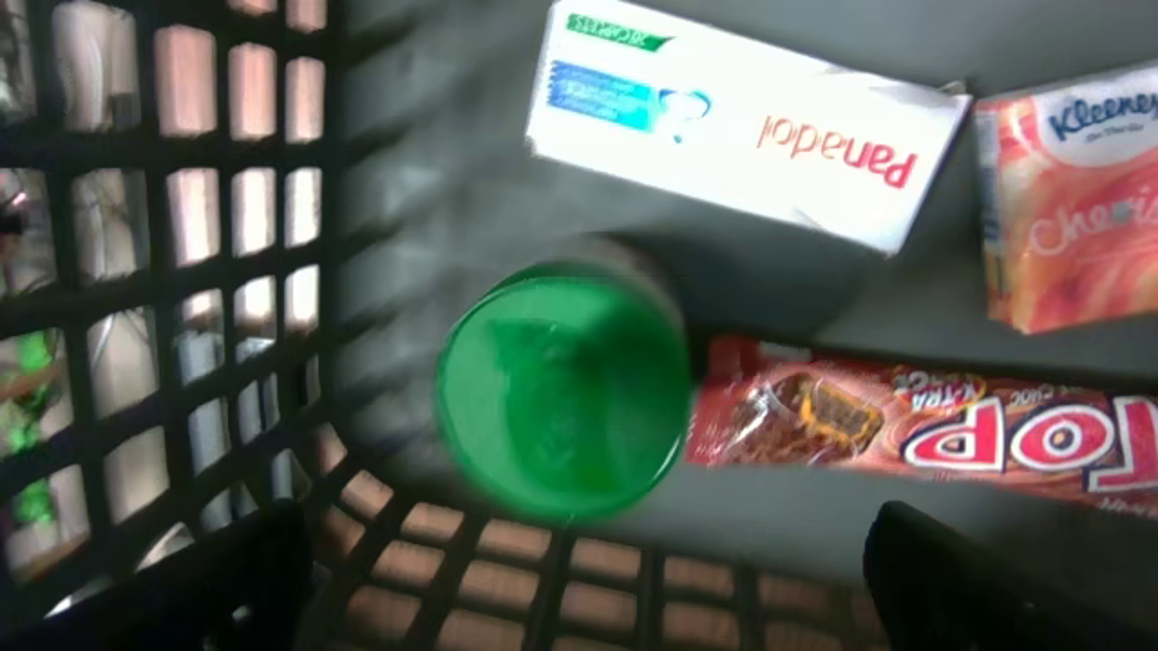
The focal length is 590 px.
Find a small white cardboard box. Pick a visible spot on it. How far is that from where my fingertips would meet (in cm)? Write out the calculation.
Where the fingertips would meet: at (577, 533), depth ≈ 9.5 cm
Small white cardboard box: at (681, 107), depth ≈ 18.3 cm
Forward = object depth - fingertip depth = 18.3 - 9.5 = 8.8 cm
Right of the fingertips ≈ 3.1 cm
Down from the fingertips ≈ -10.2 cm
Total distance = √(forward² + right² + down²) = √(8.8² + 3.1² + (-10.2)²) = 13.8 cm
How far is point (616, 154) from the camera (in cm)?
19.0
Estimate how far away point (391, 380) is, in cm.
24.1
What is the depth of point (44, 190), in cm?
12.0
